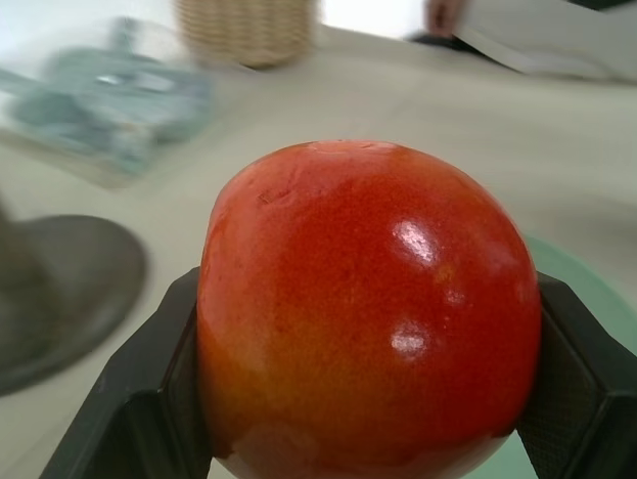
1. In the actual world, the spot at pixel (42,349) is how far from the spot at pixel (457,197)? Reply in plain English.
Best guess: 27 cm.
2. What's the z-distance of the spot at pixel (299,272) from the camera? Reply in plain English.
The camera is 6 cm from the spot at pixel (299,272).
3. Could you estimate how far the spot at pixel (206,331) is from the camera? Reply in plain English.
Around 7 cm.
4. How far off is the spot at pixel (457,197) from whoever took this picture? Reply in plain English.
Depth: 7 cm.
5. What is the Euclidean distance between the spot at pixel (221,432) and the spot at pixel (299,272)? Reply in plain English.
roughly 3 cm
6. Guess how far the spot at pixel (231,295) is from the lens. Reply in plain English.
Maybe 6 cm.
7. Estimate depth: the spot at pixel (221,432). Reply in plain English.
Roughly 7 cm.
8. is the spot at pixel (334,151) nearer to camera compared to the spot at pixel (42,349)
yes
